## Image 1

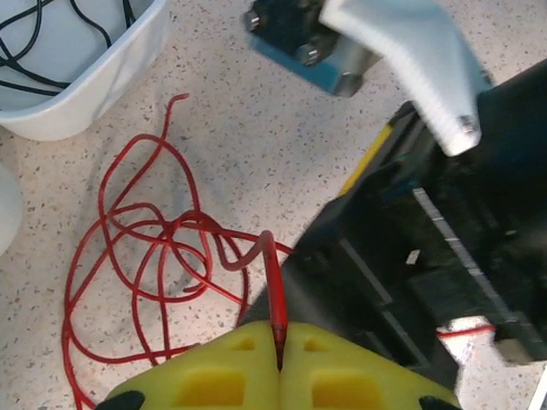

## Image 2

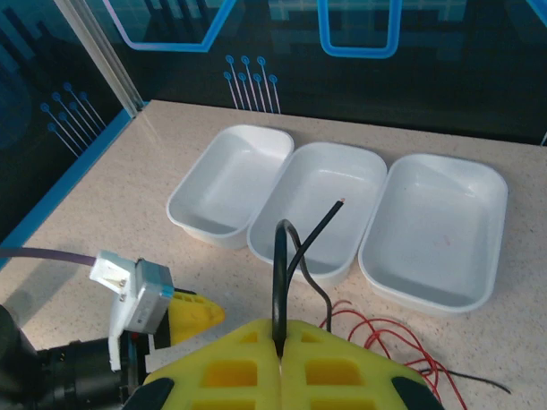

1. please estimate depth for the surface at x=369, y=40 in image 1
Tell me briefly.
Approximately 4.7 inches.
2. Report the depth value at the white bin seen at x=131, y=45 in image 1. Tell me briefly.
The camera is 10.2 inches from the white bin seen at x=131, y=45 in image 1.
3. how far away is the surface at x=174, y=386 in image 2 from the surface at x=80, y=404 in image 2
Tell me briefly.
Close to 10.3 inches.
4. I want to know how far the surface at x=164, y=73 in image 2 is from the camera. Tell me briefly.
About 33.1 inches from the camera.
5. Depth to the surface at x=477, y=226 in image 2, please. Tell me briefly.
Its depth is about 20.6 inches.
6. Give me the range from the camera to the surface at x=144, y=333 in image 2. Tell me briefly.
The camera is 11.4 inches from the surface at x=144, y=333 in image 2.
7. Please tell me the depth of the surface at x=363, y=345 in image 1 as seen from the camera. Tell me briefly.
About 4.6 inches from the camera.
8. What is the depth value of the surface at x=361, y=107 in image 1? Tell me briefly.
Looks like 12.8 inches.
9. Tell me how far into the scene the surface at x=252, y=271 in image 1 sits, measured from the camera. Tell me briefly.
11.4 inches.
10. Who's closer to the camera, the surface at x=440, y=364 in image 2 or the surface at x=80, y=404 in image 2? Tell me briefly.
the surface at x=80, y=404 in image 2
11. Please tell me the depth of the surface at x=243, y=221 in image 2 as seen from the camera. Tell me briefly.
Roughly 24.4 inches from the viewpoint.
